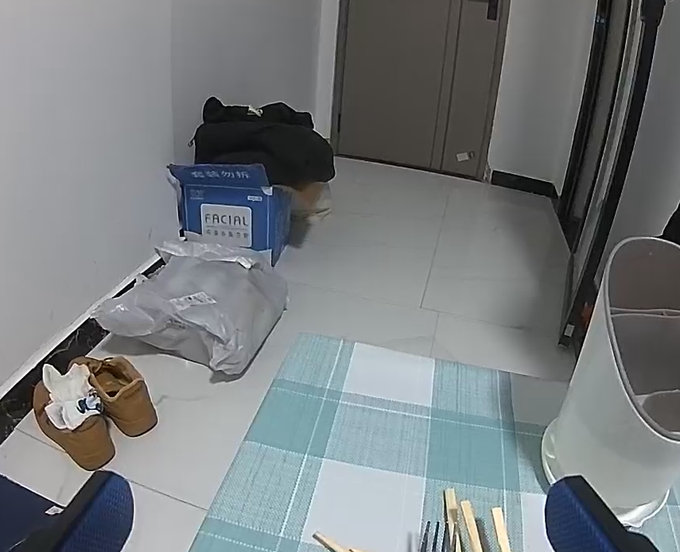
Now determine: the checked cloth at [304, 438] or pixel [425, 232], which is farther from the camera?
pixel [425, 232]
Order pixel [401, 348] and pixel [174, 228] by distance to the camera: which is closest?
pixel [401, 348]
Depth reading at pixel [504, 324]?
1.28 m
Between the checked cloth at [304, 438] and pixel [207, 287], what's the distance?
0.78 m
